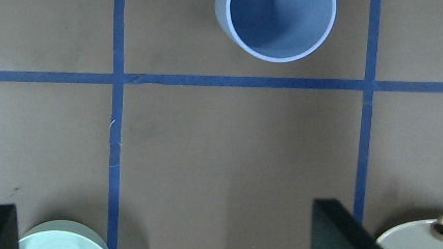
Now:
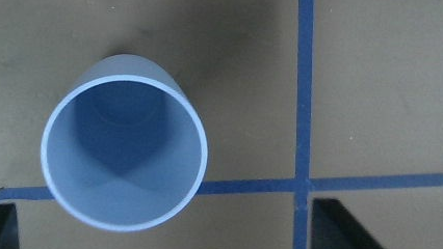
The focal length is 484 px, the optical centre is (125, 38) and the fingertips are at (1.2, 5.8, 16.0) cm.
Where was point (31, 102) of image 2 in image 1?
[173, 8]
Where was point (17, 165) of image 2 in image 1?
[156, 57]
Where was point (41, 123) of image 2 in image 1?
[178, 25]
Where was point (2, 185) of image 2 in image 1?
[144, 71]
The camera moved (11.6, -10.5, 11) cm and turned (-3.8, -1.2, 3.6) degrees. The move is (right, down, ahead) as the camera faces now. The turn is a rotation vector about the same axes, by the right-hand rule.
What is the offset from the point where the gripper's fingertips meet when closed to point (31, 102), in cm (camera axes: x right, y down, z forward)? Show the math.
Match in image 1: (173, 8)
Lens distortion: small
With the camera's turn undone = (173, 8) rotated by (3.8, 1.2, -3.6) degrees = (181, -28)
Disparity in x = 181 - 31 = 150 px
Pixels from centre = 181 - 125 = 56 px
Depth = (focal length * move right - pixels from centre * move ahead) / disparity = (484 * 11.6 - 56 * 11) / 150 = (5614.4 - 616) / 150 = 4998.4 / 150 = 33.3 cm
Right of the camera = (x - centre x) * depth / focal length = (31 - 125) * 33.3 / 484 = -6.5 cm
Down from the camera = (y - centre y) * depth / focal length = (102 - 38) * 33.3 / 484 = 4.4 cm
Offset = (right, down, depth) - fingertips = (-6.5, 4.4, 33.3) - (1.2, 5.8, 16.0) = (-7.7, -1.4, 17.3) cm
If I closed now, would that point be between the fingertips? no
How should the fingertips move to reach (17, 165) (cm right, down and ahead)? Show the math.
Match in image 1: (156, 57)
Lens distortion: small
With the camera's turn undone = (156, 57) rotated by (3.8, 1.2, -3.6) degrees = (166, 23)
Disparity in x = 166 - 17 = 149 px
Pixels from centre = 166 - 125 = 41 px
Depth = (focal length * move right - pixels from centre * move ahead) / disparity = (484 * 11.6 - 41 * 11) / 149 = (5614.4 - 451) / 149 = 5163.4 / 149 = 34.7 cm
Right of the camera = (x - centre x) * depth / focal length = (17 - 125) * 34.7 / 484 = -7.7 cm
Down from the camera = (y - centre y) * depth / focal length = (165 - 38) * 34.7 / 484 = 9.1 cm
Offset = (right, down, depth) - fingertips = (-7.7, 9.1, 34.7) - (1.2, 5.8, 16.0) = (-8.9, 3.3, 18.7) cm
If I closed now, would that point be between the fingertips? no
